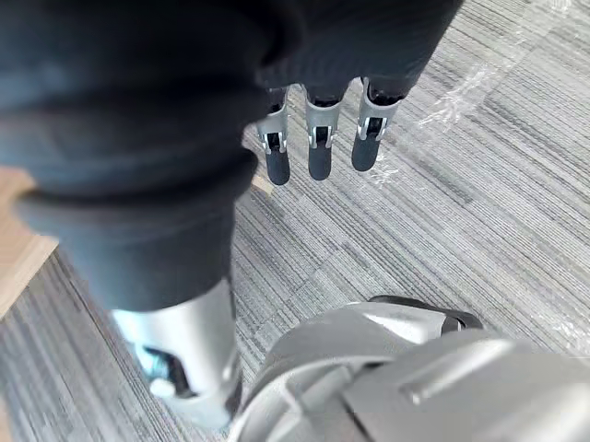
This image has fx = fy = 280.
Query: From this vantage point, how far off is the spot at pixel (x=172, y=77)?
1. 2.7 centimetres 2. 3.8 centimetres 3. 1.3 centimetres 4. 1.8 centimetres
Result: 2
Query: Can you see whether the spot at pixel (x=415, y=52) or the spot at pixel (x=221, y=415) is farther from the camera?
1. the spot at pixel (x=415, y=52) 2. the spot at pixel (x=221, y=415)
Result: 2
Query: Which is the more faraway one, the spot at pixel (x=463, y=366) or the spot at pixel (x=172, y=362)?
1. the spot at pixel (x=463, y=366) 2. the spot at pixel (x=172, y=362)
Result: 1
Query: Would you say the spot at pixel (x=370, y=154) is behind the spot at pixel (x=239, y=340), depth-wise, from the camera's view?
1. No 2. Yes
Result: 1
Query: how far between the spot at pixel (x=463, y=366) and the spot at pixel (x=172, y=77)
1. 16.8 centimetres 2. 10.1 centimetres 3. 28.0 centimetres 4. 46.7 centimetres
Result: 1
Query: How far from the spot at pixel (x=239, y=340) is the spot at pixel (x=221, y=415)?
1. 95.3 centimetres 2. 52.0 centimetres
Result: 2
